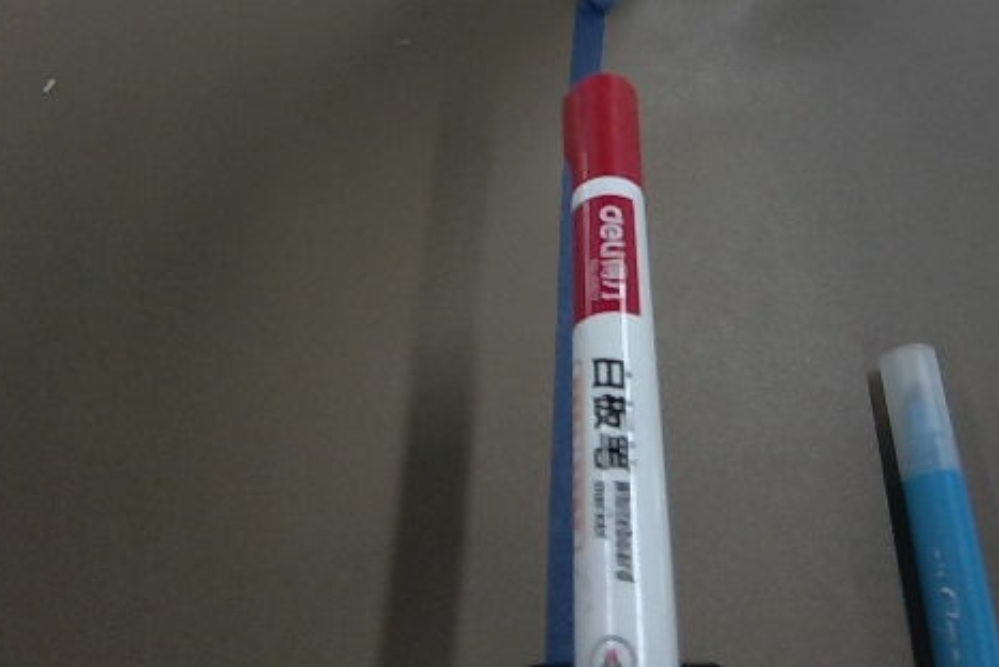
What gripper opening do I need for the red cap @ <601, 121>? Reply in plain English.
The red cap @ <601, 121> measures 1.6 cm across.
